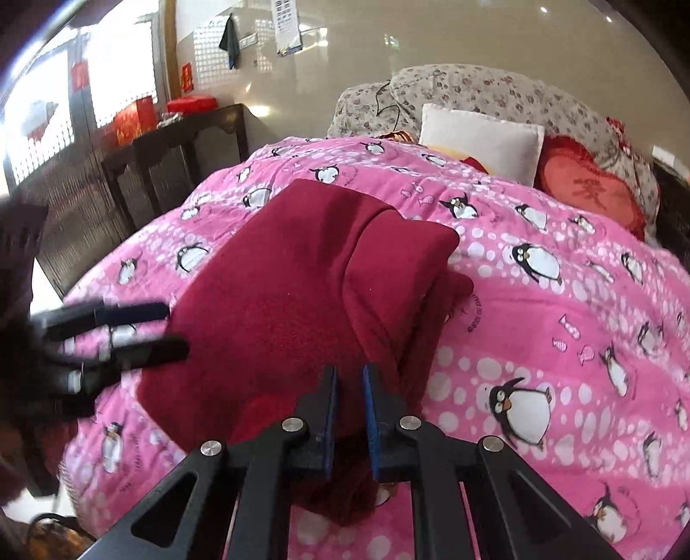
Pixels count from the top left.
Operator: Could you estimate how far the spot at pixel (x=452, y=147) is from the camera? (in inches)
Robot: 24.9 inches.
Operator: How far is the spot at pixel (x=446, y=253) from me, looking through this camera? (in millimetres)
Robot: 163 millimetres.
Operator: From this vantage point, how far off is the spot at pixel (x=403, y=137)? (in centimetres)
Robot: 72.2 centimetres.
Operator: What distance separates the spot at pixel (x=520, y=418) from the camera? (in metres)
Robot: 0.140 metres.
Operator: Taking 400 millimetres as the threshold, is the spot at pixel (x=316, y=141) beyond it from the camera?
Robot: Yes.
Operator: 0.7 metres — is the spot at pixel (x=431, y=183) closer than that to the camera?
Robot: Yes.
